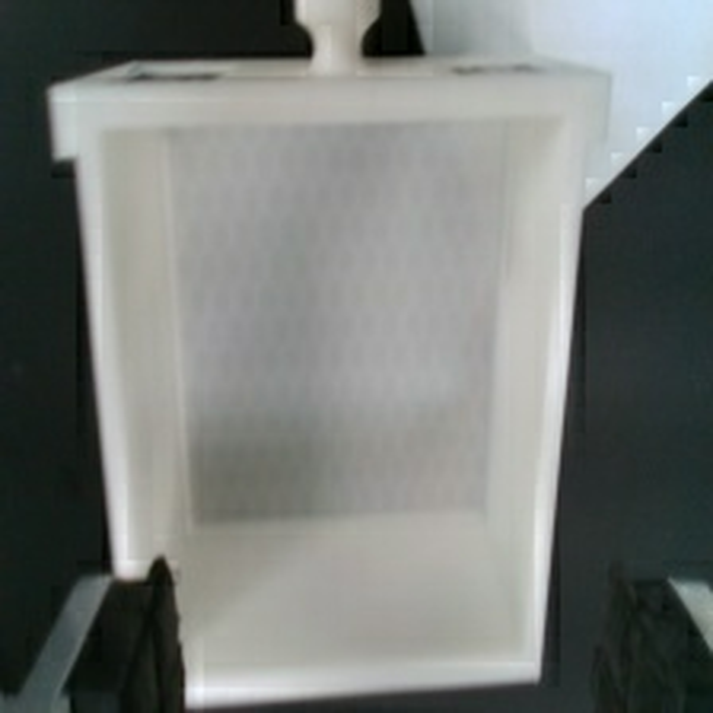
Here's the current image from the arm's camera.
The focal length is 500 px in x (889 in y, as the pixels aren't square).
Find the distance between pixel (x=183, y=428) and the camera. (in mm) 156 millimeters from the camera.
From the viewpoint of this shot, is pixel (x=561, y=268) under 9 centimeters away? no
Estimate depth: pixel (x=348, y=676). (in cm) Around 13.4 centimeters.
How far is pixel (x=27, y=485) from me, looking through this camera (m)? 0.165 meters from the camera.
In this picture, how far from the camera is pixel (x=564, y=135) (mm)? 112 millimeters.
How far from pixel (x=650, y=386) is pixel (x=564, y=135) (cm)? 8.4 centimeters or so.
